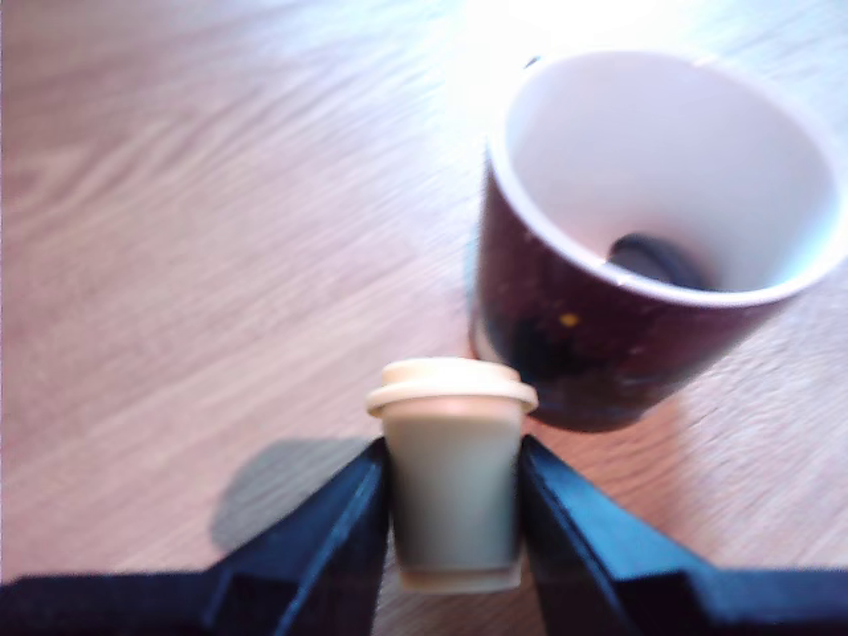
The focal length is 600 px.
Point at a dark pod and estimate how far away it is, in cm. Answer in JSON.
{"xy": [657, 259], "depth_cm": 17.2}
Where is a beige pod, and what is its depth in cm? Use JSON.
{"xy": [453, 478], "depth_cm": 11.1}
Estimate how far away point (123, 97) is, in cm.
24.9
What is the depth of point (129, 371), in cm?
18.3
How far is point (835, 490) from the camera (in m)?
0.18
